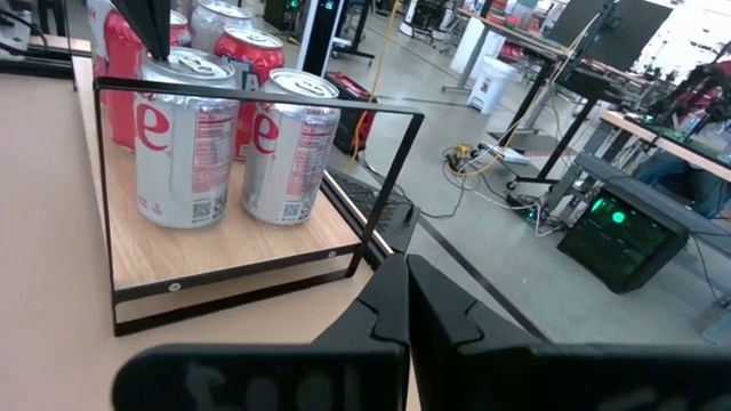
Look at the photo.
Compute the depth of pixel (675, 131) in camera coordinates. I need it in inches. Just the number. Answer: 86.2
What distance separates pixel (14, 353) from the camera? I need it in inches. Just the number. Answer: 8.9
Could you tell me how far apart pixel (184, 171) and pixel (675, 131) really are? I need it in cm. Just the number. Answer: 278.6
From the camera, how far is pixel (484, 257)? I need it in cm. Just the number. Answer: 225.8
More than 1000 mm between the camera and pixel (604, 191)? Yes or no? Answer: yes
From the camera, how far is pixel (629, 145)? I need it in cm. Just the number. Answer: 250.8
